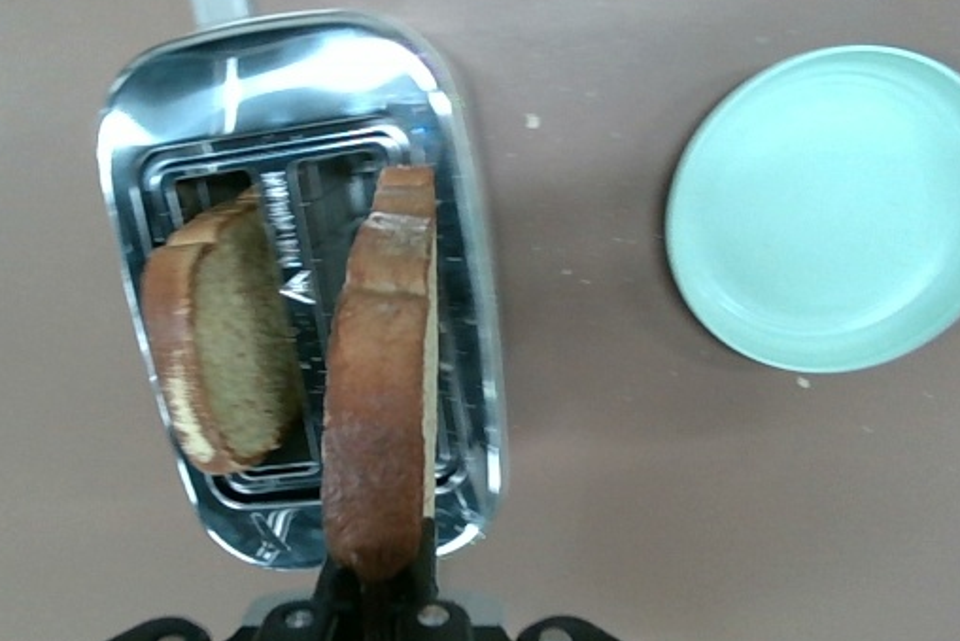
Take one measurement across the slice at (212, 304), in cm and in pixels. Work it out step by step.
True span ≈ 10.5 cm
Edge pixels: (193, 217), (248, 466)
Span in pixels = √((248 − 193)² + (466 − 217)²) = 255 px
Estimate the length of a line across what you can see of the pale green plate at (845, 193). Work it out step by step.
True span ≈ 19.8 cm
Edge pixels: (842, 48), (842, 369)
Span in pixels = 369 − 48 = 321 px
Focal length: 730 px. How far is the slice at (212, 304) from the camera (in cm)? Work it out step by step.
Depth = focal length × true span ÷ span in pixels = 730 × 10.5 ÷ 255 = 30.1 cm
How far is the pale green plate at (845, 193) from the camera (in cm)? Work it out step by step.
Depth = focal length × true span ÷ span in pixels = 730 × 19.8 ÷ 321 = 45.0 cm
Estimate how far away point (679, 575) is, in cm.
53.7
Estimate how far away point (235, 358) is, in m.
0.302
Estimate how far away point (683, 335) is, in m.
0.489
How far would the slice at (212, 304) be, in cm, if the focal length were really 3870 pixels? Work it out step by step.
Depth = focal length × true span ÷ span in pixels = 3870 × 10.5 ÷ 255 = 159.4 cm
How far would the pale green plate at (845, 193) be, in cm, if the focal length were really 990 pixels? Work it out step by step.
Depth = focal length × true span ÷ span in pixels = 990 × 19.8 ÷ 321 = 61.1 cm
